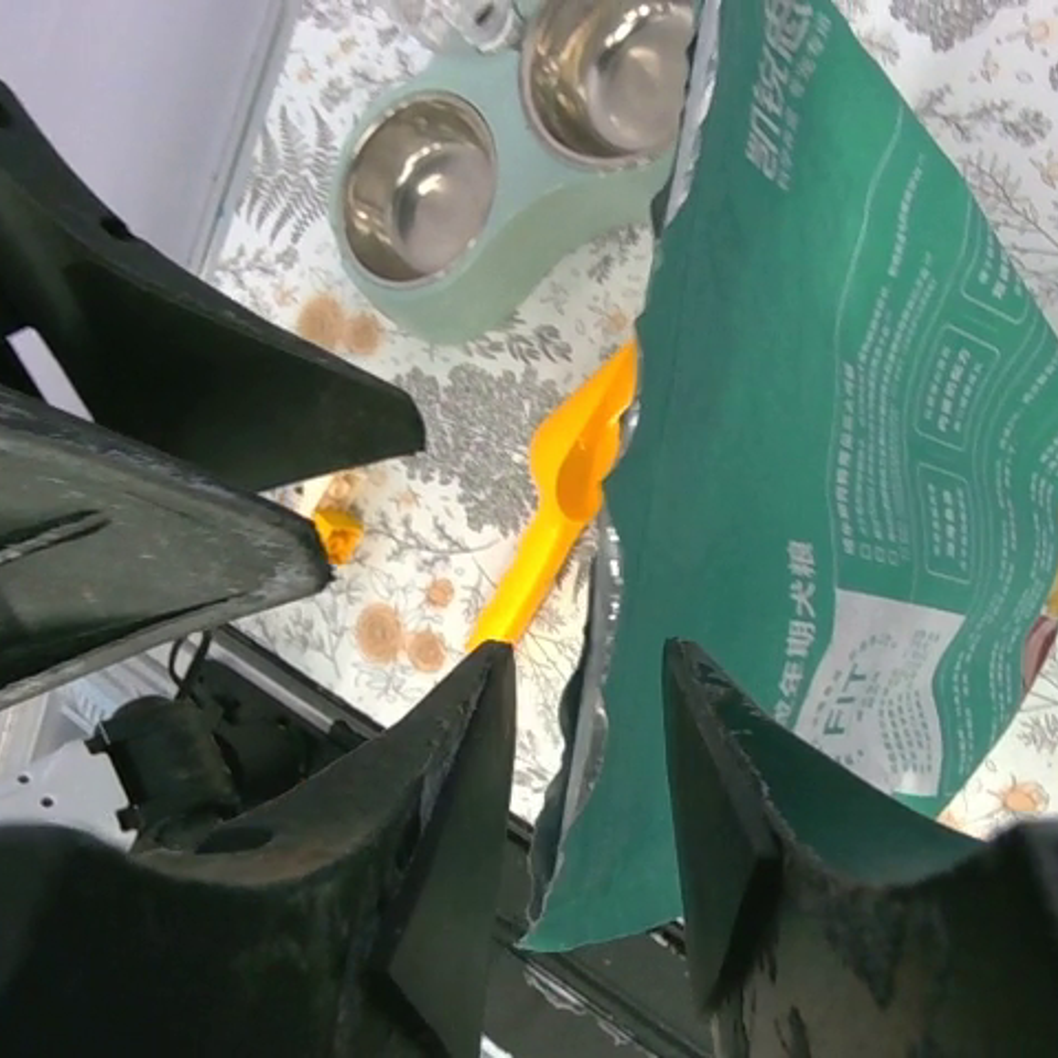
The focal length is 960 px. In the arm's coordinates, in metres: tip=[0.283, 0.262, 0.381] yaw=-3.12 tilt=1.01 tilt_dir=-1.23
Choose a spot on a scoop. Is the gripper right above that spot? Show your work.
Scoop: pixel (580, 430)
Spot straight below the gripper: (627, 651)
Offset right in the image ≈ -0.167 m
Offset up in the image ≈ 0.100 m
Image right, in the arm's axes = (cos(yaw), sin(yaw)) = (cos(-3.12), sin(-3.12)) = (-1.000, -0.022)
Image up, in the arm's axes = (-sin(yaw), cos(yaw)) = (0.022, -1.000)
Move = offset right × image right + offset up × image up = -0.167 × (-1.000, -0.022) + 0.100 × (0.022, -1.000) = (0.169, -0.096) m
Target = tip + move = (0.283, 0.262) + (0.169, -0.096) = (0.452, 0.166) m
Length of the move = √(0.169² + (-0.096)²) = 0.194 m
Lined up (within 0.02 m)? 0.194 ≥ 0.02, so no
